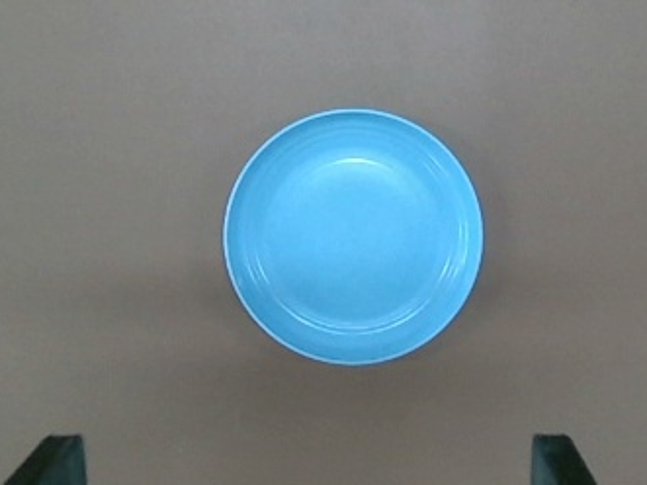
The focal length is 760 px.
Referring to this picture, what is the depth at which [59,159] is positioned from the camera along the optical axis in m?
0.60

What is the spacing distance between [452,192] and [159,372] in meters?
0.28

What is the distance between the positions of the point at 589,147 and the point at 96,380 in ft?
1.43

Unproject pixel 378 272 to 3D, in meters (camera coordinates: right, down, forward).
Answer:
(0.044, 0.023, 0.601)

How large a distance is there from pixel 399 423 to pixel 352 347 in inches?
3.23

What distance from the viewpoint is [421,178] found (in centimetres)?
58.6

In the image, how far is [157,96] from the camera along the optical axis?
0.59 meters

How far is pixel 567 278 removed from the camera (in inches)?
23.90

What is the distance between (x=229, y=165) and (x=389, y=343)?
0.613 ft

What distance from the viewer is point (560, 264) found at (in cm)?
60.5

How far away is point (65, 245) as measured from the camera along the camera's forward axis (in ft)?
2.01

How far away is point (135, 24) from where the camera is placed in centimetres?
58.1

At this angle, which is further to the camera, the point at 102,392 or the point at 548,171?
the point at 102,392

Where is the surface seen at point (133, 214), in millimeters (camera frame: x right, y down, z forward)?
(-149, -23, 606)

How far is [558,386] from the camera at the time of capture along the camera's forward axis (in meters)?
0.62

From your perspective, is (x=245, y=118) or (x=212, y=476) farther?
(x=212, y=476)

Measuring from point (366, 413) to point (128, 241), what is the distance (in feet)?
0.77

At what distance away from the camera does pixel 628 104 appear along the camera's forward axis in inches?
22.93

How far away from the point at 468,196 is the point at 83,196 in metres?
0.30

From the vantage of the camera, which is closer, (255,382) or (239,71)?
(239,71)

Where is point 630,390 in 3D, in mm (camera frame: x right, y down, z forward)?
(251, 120, 621)
